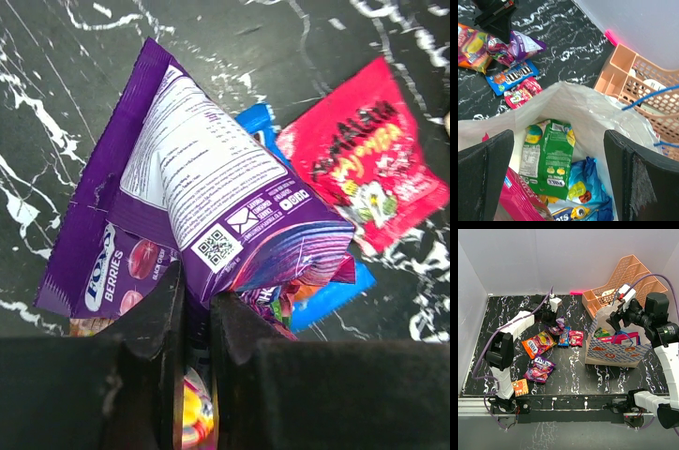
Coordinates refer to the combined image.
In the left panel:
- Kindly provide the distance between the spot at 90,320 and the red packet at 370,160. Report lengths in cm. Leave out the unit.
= 19.0
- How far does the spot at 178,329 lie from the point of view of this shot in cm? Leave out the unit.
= 9.6
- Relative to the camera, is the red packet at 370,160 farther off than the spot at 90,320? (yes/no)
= Yes
